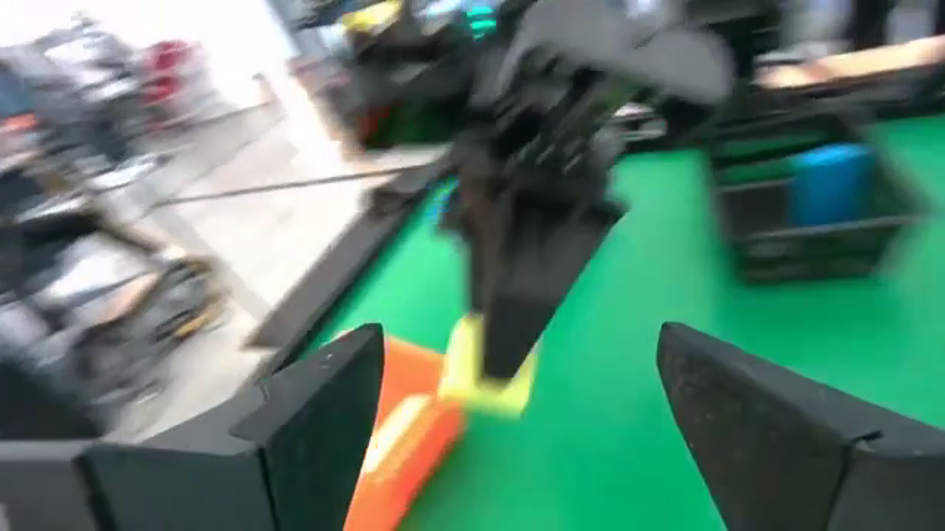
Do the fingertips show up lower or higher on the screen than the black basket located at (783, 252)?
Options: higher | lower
lower

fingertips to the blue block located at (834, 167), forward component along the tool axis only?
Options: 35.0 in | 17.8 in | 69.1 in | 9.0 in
9.0 in

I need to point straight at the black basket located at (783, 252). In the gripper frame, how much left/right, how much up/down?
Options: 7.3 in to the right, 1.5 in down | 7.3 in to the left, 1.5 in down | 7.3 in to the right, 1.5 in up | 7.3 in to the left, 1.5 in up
7.3 in to the right, 1.5 in down

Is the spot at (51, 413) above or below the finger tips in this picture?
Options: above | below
below

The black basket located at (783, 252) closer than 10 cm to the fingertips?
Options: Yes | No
No

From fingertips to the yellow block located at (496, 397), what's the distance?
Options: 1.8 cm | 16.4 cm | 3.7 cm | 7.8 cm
7.8 cm

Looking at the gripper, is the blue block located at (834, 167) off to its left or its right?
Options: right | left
right

